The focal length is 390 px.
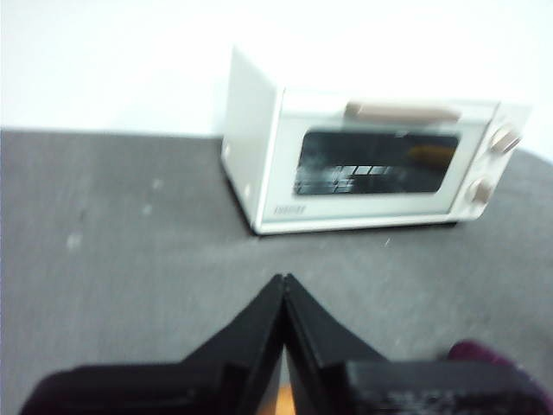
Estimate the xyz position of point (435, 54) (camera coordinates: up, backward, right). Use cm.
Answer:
(33.1, -84.7, 32.8)

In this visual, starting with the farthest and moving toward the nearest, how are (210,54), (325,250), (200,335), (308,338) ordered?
(210,54) → (325,250) → (200,335) → (308,338)

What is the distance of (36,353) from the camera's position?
0.324 m

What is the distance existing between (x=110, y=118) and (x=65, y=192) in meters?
0.222

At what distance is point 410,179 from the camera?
1.714ft

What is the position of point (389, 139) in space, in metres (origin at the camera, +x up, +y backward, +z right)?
(0.082, -0.473, 0.128)

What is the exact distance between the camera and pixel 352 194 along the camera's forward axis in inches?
19.84

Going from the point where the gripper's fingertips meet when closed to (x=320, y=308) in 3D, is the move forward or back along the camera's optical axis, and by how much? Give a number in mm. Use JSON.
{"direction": "back", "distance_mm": 19}

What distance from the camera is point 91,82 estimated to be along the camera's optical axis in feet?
2.177

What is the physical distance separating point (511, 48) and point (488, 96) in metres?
0.544

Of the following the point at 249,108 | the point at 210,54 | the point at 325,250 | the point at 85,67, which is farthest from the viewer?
the point at 210,54

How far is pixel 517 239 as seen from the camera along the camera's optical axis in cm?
62.3

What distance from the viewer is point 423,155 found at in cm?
50.6

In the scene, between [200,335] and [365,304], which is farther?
[365,304]

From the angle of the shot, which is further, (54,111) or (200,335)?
(54,111)

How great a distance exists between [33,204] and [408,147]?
478 mm

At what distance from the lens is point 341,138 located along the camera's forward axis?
44.9cm

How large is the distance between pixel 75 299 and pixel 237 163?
0.842 ft

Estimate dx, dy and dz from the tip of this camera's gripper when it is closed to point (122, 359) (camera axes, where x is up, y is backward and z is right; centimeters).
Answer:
(-9.8, -20.9, -13.6)

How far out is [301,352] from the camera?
92 mm

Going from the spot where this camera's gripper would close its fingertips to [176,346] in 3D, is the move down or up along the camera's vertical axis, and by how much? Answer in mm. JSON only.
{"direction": "down", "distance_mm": 94}

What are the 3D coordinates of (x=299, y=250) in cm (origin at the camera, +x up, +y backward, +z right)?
(-5.5, -50.6, 2.1)

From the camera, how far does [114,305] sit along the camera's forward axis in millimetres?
380

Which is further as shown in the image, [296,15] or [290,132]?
[296,15]

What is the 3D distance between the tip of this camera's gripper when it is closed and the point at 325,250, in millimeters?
396

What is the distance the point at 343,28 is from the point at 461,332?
1.912 ft

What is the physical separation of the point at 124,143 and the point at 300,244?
0.384 meters
